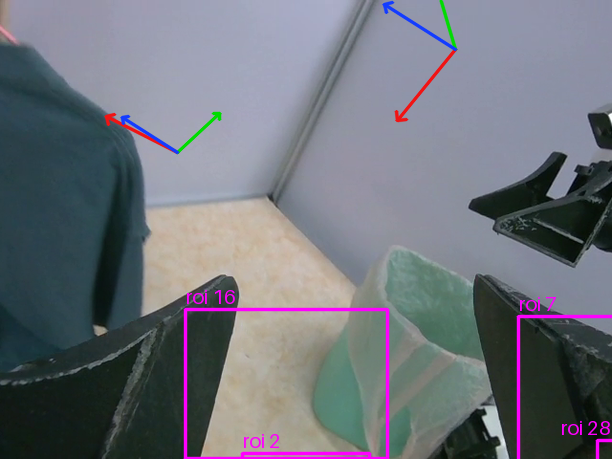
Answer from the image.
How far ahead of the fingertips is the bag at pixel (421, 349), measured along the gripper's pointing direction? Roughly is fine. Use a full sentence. The bag at pixel (421, 349) lies ahead of the gripper tips, along the gripper axis, by 14cm.
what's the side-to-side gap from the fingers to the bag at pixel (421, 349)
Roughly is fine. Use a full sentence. Compared with the fingertips, the bag at pixel (421, 349) sits off to the side by 8cm to the right.
